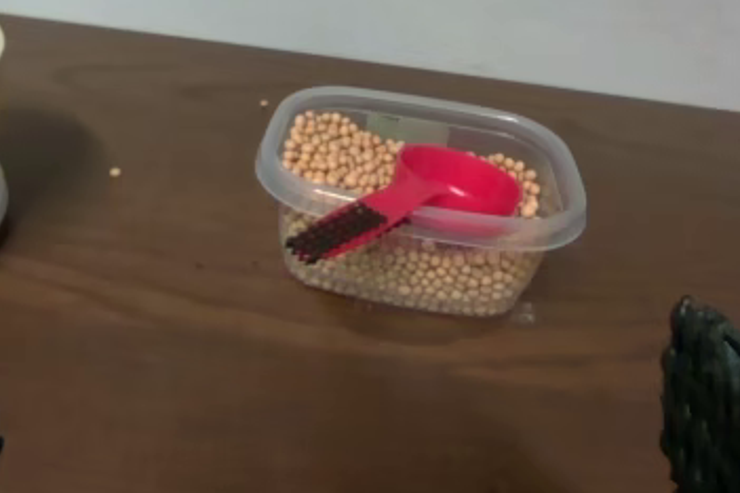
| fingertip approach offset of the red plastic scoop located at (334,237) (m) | 0.157 |
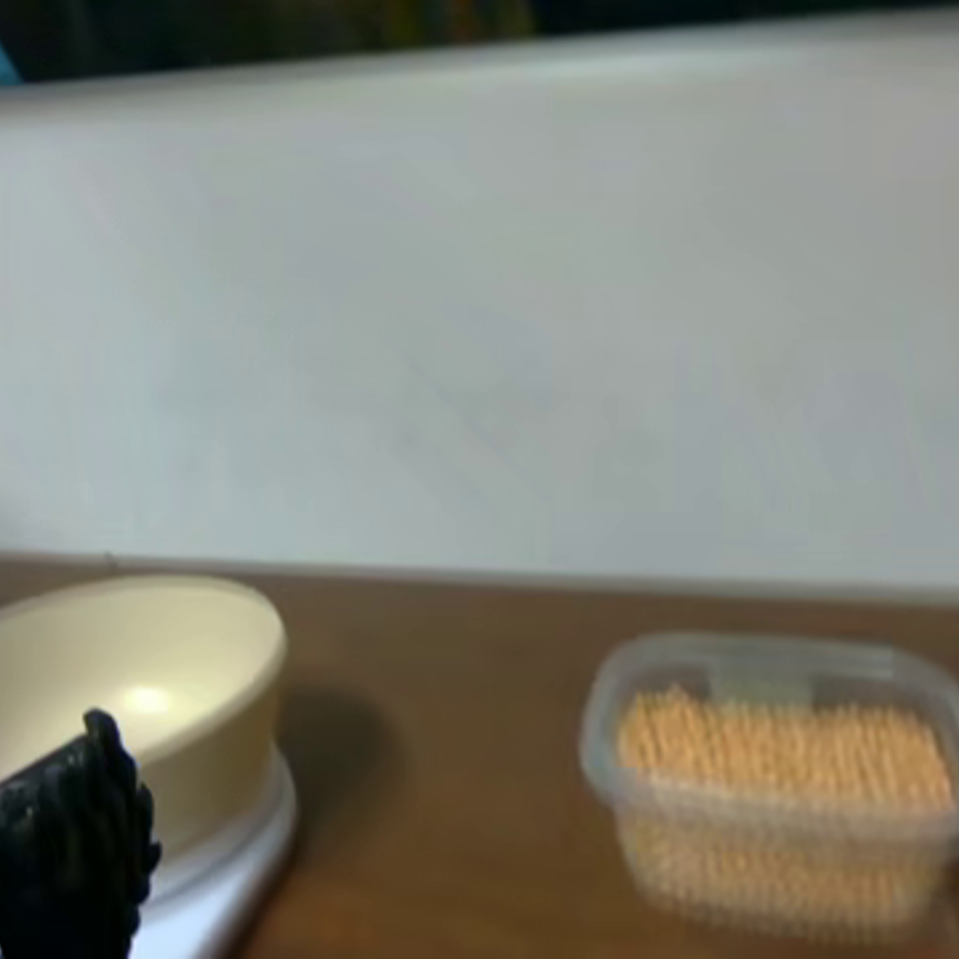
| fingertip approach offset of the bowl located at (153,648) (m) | 0.288 |
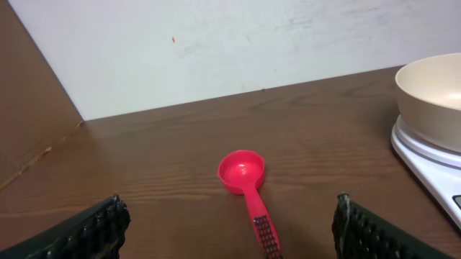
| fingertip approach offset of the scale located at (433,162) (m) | 0.154 |
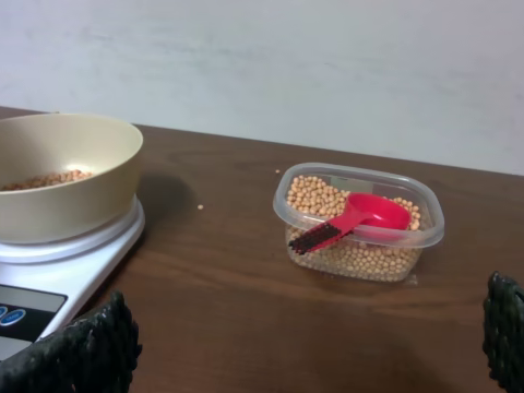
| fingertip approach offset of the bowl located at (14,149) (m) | 0.268 |
